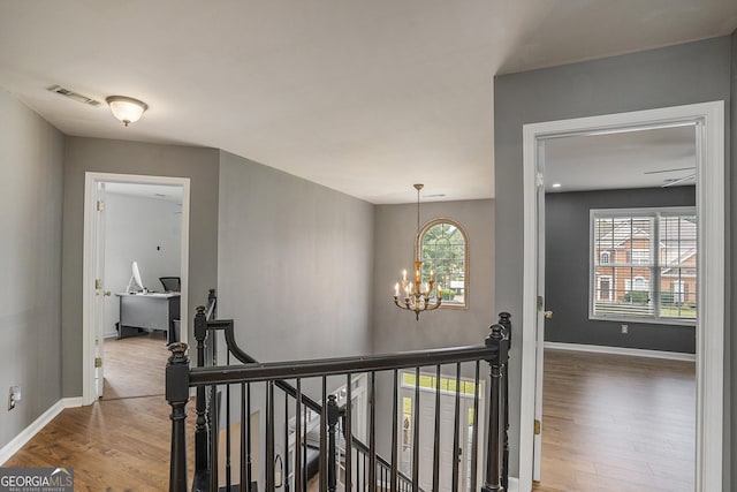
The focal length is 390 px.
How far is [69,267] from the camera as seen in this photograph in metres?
3.57

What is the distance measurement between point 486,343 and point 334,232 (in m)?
4.85

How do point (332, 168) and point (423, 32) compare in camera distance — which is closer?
point (423, 32)

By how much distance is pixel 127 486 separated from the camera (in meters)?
2.40

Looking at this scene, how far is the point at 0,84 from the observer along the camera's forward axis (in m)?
2.55

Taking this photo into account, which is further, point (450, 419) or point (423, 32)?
point (450, 419)

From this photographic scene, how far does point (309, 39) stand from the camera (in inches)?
78.9

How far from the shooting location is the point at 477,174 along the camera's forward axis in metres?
5.13

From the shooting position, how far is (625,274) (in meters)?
6.10

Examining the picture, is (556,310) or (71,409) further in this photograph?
(556,310)

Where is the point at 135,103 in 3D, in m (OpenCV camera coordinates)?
(-1.64, -1.00, 2.76)

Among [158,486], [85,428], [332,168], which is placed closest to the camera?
[158,486]

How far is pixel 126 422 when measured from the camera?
3.26 m

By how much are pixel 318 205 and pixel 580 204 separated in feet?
13.6

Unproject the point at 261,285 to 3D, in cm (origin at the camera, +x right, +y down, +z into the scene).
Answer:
(-126, 46, 465)

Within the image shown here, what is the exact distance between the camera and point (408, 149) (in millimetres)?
3992

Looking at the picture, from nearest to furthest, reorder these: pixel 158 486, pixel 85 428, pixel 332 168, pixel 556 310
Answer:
pixel 158 486 → pixel 85 428 → pixel 332 168 → pixel 556 310

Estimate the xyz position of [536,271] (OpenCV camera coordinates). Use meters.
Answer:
(0.95, 0.14, 2.22)

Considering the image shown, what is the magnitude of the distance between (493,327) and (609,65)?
1.55m

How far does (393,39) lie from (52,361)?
377 centimetres

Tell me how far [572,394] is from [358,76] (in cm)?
371

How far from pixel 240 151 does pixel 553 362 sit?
15.9 ft

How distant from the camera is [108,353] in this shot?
5648mm
